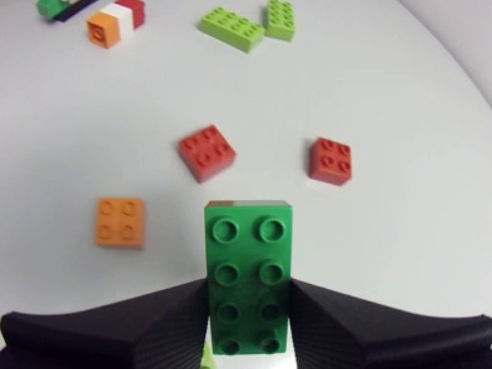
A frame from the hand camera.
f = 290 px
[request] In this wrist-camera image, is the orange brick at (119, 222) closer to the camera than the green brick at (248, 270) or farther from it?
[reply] farther
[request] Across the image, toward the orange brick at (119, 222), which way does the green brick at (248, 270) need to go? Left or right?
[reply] left
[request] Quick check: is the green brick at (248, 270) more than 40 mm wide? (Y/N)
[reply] N
